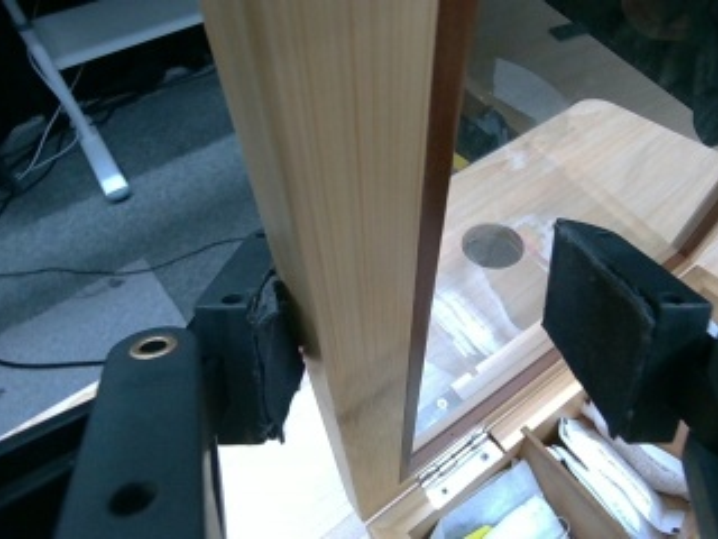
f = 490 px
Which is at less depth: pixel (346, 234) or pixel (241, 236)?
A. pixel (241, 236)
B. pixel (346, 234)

B

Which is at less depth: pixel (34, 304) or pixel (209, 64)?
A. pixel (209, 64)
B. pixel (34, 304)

B

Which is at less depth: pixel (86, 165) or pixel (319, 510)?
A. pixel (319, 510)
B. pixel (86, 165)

A

